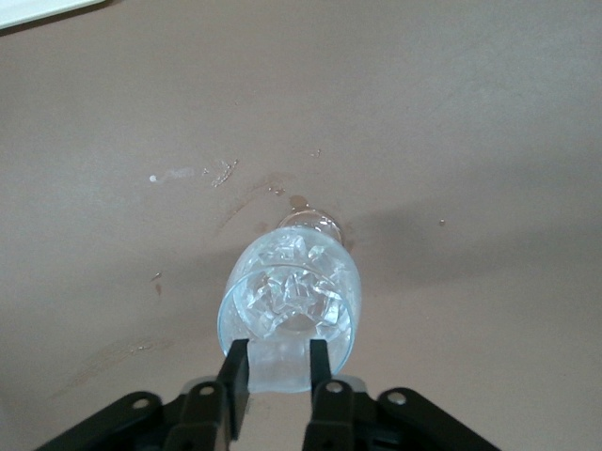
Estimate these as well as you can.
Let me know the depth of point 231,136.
0.351 meters
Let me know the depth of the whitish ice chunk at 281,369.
0.165 meters
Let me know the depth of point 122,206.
0.369 meters
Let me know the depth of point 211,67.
0.342 meters
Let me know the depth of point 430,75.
0.328 meters
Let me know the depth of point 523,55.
0.320 meters
